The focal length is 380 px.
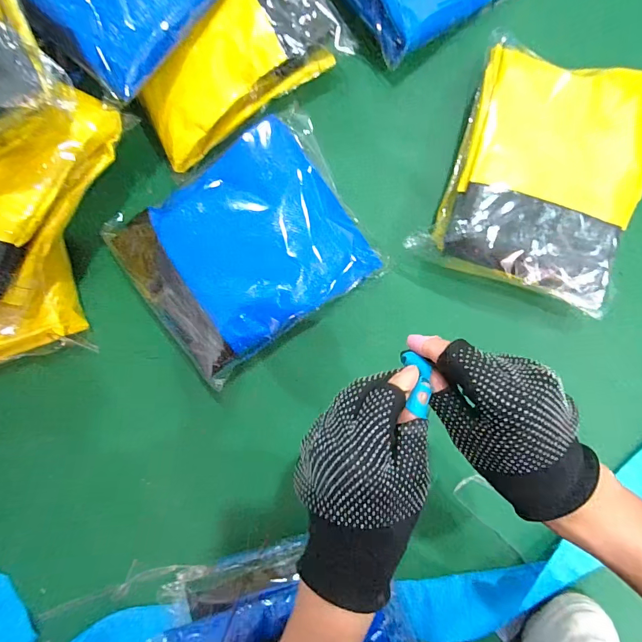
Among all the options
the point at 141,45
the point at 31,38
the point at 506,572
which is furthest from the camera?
the point at 506,572

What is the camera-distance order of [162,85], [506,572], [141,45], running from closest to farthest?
[141,45] < [162,85] < [506,572]

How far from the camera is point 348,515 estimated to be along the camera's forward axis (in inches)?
9.00

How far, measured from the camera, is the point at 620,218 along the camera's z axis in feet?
1.298

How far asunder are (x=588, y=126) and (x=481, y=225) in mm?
146

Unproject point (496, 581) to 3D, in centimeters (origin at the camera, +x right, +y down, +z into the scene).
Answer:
(21.7, 32.2, 47.2)

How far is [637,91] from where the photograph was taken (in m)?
0.396

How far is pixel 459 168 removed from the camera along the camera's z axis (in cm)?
43.4

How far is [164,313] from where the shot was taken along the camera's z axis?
0.433m

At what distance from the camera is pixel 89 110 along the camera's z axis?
0.405m

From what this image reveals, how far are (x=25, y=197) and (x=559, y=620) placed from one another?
0.751 meters

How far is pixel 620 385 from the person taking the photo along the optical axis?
1.566ft

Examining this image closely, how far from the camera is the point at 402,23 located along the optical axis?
42.9 cm

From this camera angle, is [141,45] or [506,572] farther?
[506,572]

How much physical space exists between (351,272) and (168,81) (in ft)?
0.971

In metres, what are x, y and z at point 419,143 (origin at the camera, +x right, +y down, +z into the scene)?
(0.129, -0.232, 0.499)

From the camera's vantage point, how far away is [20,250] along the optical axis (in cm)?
40.3

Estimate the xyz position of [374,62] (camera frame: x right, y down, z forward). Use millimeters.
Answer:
(67, -327, 482)

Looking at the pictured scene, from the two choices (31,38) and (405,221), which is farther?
(405,221)

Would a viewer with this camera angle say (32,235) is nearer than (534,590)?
Yes

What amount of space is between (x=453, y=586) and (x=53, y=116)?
26.41 inches

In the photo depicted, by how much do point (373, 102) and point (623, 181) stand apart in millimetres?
301

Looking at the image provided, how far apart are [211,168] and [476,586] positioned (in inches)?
23.85
